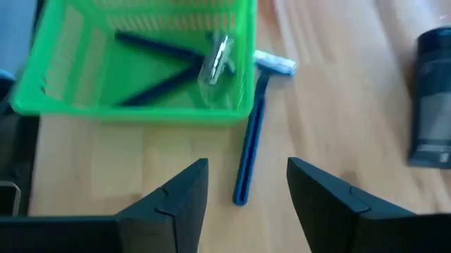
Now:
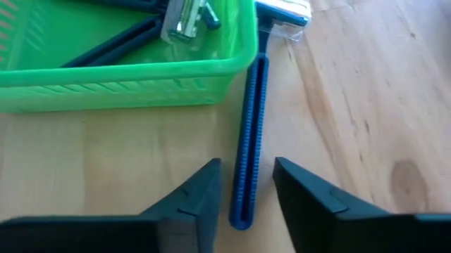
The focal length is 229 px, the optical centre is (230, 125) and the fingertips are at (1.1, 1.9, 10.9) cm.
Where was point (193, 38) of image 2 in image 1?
[217, 84]
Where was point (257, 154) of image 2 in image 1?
[253, 158]
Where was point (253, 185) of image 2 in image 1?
[249, 177]
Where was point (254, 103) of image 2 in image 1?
[254, 127]
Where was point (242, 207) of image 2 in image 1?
[241, 191]
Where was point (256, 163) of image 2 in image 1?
[252, 164]
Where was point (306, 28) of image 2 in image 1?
[294, 77]
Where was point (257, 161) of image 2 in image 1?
[253, 163]
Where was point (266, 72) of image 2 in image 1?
[264, 107]
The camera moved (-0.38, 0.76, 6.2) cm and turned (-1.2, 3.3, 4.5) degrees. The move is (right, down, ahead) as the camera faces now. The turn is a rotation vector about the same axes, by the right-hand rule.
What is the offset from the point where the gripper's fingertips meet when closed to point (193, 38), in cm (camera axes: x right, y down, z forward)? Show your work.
Match in image 1: (217, 84)
Lens distortion: small
With the camera's turn undone = (217, 84) rotated by (1.2, -3.3, -4.5) degrees = (200, 80)
Disparity in y = 80 - 38 = 42 px
Pixels from centre = 80 - 125 = -45 px
Depth = (focal length × move down - pixels from centre × move ahead) / disparity = (229 × 0.76 - (-45) × 6.2) / 42 = (174.04 - (-279)) / 42 = 453.04 / 42 = 10.8 cm
Right of the camera = (x - centre x) × depth / focal length = (193 - 230) × 10.8 / 229 = -1.7 cm
Down from the camera = (y - centre y) × depth / focal length = (38 - 125) × 10.8 / 229 = -4.1 cm
From the fingertips = (right, down, depth) - fingertips = (-1.7, -4.1, 10.8) - (1.1, 1.9, 10.9) = (-2.8, -6.0, -0.1) cm
Between the fingers? no
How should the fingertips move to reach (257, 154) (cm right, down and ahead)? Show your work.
Match in image 1: (253, 158)
Lens distortion: small
With the camera's turn undone = (253, 158) rotated by (1.2, -3.3, -4.5) degrees = (242, 152)
Disparity in x = 242 - 257 = -15 px
Pixels from centre = 242 - 230 = 12 px
Depth = (focal length × move right - pixels from centre × move ahead) / disparity = (229 × (-0.38) - 12 × 6.2) / (-15) = (-87.02 - 74.4) / (-15) = -161.42 / (-15) = 10.8 cm
Right of the camera = (x - centre x) × depth / focal length = (257 - 230) × 10.8 / 229 = 1.3 cm
Down from the camera = (y - centre y) × depth / focal length = (154 - 125) × 10.8 / 229 = 1.4 cm
From the fingertips = (right, down, depth) - fingertips = (1.3, 1.4, 10.8) - (1.1, 1.9, 10.9) = (0.2, -0.5, -0.1) cm
Between the fingers? yes
